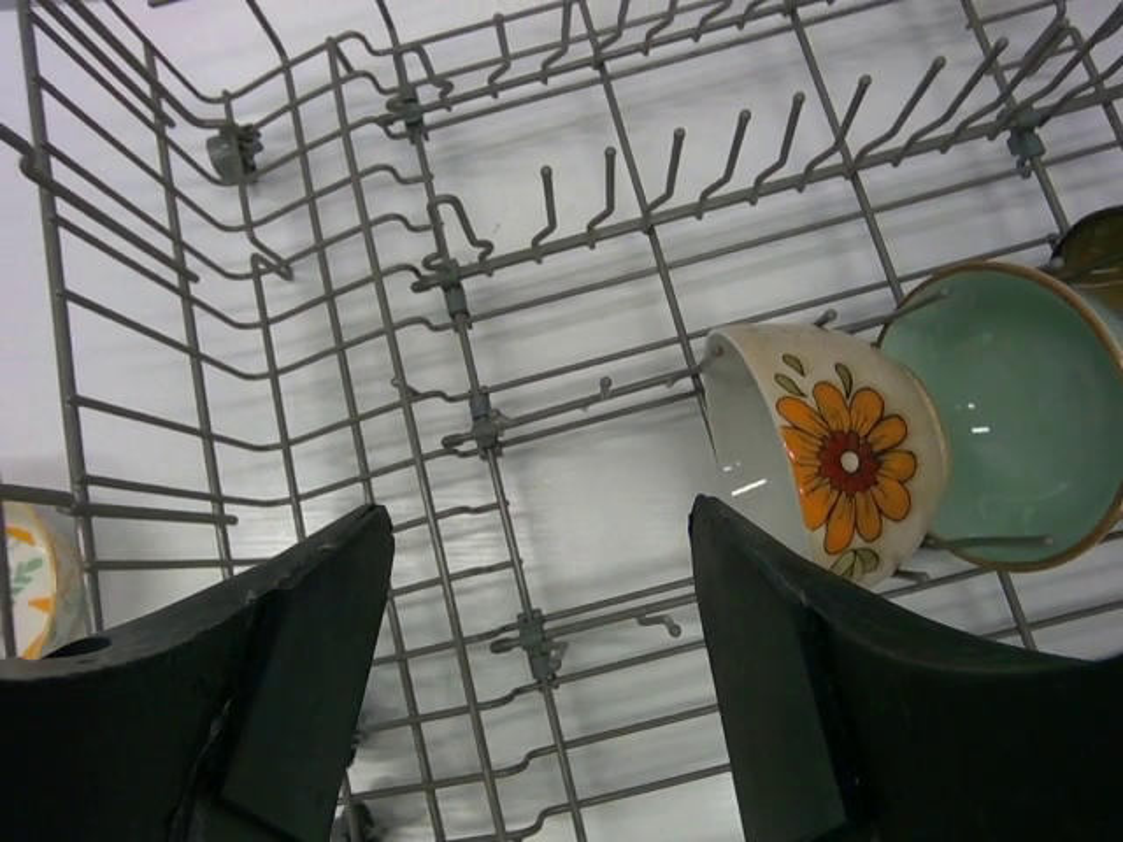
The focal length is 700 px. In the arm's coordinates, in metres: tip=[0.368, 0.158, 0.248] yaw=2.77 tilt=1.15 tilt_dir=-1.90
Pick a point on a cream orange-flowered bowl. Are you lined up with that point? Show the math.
Cream orange-flowered bowl: at (44, 577)
Where the gripper would land if lowered vertically: (597, 576)
Offset right in the image ≈ -0.304 m
Offset up in the image ≈ 0.002 m
Image right, in the arm's axes = (cos(yaw), sin(yaw)) = (cos(2.77), sin(2.77)) = (-0.932, 0.363)
Image up, in the arm's axes = (-sin(yaw), cos(yaw)) = (-0.363, -0.932)
Move = offset right × image right + offset up × image up = -0.304 × (-0.932, 0.363) + 0.002 × (-0.363, -0.932) = (0.283, -0.112) m
New position = tip + move = (0.368, 0.158) + (0.283, -0.112) = (0.651, 0.046) m
Length of the move = √(0.283² + (-0.112)²) = 0.304 m
Lined up (within 0.02 m)? 0.304 ≥ 0.02, so no
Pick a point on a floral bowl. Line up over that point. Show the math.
Floral bowl: at (829, 437)
Where the gripper would land if lowered vertically: (597, 576)
Offset right in the image ≈ 0.083 m
Offset up in the image ≈ 0.034 m
Image right, in the arm's axes = (cos(yaw), sin(yaw)) = (cos(2.77), sin(2.77)) = (-0.932, 0.363)
Image up, in the arm's axes = (-sin(yaw), cos(yaw)) = (-0.363, -0.932)
Move = offset right × image right + offset up × image up = 0.083 × (-0.932, 0.363) + 0.034 × (-0.363, -0.932) = (-0.090, -0.002) m
New position = tip + move = (0.368, 0.158) + (-0.090, -0.002) = (0.278, 0.156) m
Length of the move = √((-0.090)² + (-0.002)²) = 0.090 m
Lined up already (within 0.02 m)? 0.090 ≥ 0.02, so no
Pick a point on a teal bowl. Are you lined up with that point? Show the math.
Teal bowl: at (1015, 360)
Where the gripper would land if lowered vertically: (597, 576)
Offset right in the image ≈ 0.174 m
Offset up in the image ≈ 0.076 m
Image right, in the arm's axes = (cos(yaw), sin(yaw)) = (cos(2.77), sin(2.77)) = (-0.932, 0.363)
Image up, in the arm's axes = (-sin(yaw), cos(yaw)) = (-0.363, -0.932)
Move = offset right × image right + offset up × image up = 0.174 × (-0.932, 0.363) + 0.076 × (-0.363, -0.932) = (-0.190, -0.008) m
New position = tip + move = (0.368, 0.158) + (-0.190, -0.008) = (0.178, 0.150) m
Length of the move = √((-0.190)² + (-0.008)²) = 0.190 m
Lined up (within 0.02 m)? 0.190 ≥ 0.02, so no
